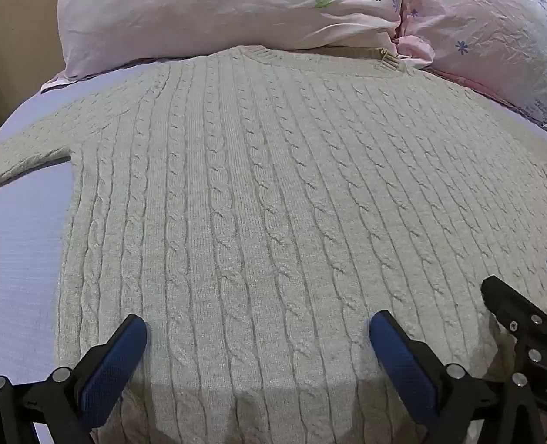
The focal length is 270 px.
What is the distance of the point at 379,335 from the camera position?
104 mm

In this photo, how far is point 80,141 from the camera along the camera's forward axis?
197 millimetres

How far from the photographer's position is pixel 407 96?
10.48 inches

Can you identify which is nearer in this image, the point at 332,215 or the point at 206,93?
the point at 332,215

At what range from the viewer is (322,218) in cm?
15.5

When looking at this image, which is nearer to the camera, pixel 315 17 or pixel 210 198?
pixel 210 198

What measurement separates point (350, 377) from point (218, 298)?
0.07 m

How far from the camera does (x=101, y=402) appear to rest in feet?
0.19

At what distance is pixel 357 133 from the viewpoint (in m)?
0.21

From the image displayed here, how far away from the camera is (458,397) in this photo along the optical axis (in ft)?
0.16

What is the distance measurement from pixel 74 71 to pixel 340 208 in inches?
18.00

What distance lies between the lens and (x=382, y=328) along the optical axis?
0.335ft

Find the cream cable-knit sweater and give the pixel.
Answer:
[260, 201]

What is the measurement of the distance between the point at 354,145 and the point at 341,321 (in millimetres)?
138

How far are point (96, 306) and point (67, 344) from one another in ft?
0.10

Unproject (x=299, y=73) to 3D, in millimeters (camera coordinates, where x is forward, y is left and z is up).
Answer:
(273, -31, 170)

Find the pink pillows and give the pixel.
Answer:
(225,5)

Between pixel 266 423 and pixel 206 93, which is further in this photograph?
pixel 206 93

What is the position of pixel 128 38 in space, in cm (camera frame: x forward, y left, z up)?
(27.4, 19.7, 26.7)
